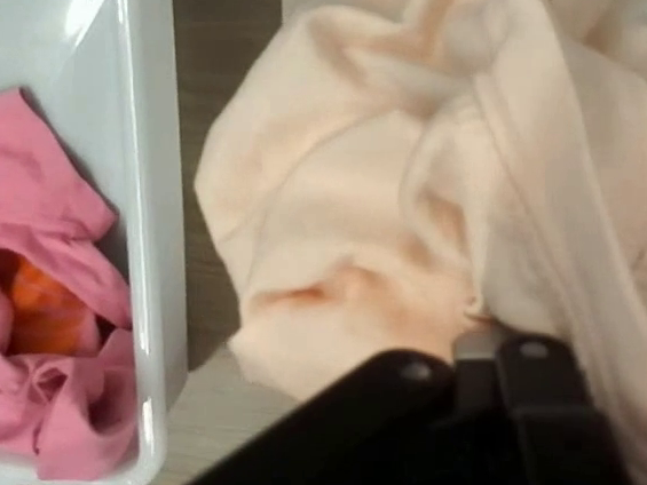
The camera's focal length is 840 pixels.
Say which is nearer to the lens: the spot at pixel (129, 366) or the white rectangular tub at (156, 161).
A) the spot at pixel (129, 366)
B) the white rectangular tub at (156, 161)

B)

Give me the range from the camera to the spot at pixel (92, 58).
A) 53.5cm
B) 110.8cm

A)

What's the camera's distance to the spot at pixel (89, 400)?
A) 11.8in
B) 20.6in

B)

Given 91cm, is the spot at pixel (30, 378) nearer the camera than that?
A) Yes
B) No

A)

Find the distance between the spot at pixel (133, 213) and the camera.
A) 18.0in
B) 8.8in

A)

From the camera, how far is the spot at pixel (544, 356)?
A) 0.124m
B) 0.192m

A)

